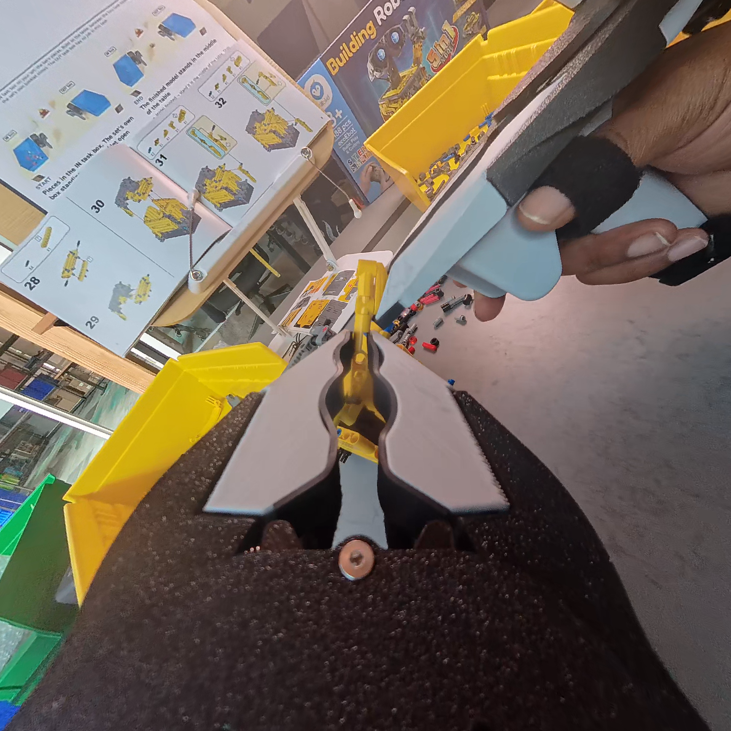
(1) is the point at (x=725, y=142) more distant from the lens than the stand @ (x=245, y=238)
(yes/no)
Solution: no
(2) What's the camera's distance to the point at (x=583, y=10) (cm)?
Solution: The point at (x=583, y=10) sits about 12.7 centimetres away.
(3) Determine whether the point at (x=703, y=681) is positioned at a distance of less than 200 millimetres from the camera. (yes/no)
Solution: yes
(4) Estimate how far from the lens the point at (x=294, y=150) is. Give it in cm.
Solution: About 36.2 centimetres.
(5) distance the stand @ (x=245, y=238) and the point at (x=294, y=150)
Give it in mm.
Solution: Roughly 123 millimetres in a straight line.
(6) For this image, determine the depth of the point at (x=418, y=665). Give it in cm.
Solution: Maybe 4.1 centimetres.
